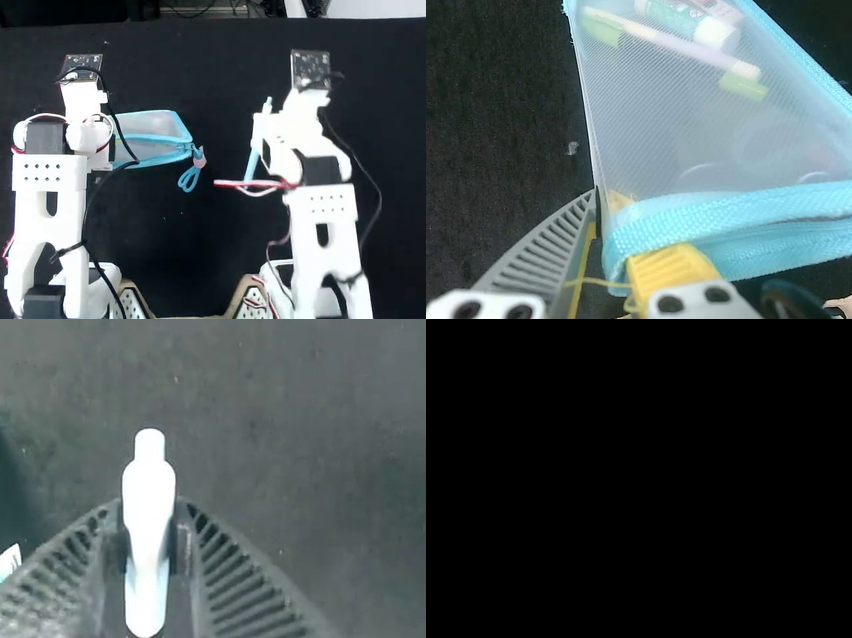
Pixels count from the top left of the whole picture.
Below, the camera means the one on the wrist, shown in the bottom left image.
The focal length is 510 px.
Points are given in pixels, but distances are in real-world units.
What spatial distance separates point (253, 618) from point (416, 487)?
0.195 m

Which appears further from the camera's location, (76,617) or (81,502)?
(81,502)

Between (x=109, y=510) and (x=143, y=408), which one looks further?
(x=143, y=408)

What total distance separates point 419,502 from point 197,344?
0.149m

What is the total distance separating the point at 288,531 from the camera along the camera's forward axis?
0.262m

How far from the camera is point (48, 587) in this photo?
98mm

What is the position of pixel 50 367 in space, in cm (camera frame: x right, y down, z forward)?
(-9.7, -6.6, 29.7)

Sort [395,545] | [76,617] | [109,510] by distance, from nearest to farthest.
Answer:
[76,617] → [109,510] → [395,545]

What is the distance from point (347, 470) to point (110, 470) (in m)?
0.127

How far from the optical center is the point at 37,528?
27.2 cm

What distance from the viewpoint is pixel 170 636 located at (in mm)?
252

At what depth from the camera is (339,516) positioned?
0.860 feet

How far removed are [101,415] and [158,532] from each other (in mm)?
174

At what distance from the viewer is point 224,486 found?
271 millimetres

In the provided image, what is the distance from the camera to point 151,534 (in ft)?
0.421

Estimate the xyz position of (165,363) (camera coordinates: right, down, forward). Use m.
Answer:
(-0.028, -0.067, 0.293)

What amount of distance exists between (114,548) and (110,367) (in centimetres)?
19.5

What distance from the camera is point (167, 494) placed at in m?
0.126

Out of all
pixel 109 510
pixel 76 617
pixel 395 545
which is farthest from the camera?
pixel 395 545

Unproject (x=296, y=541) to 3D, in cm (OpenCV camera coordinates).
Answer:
(4.2, 3.2, 26.0)

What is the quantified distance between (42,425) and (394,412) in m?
0.196

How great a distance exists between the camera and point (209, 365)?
29.0cm
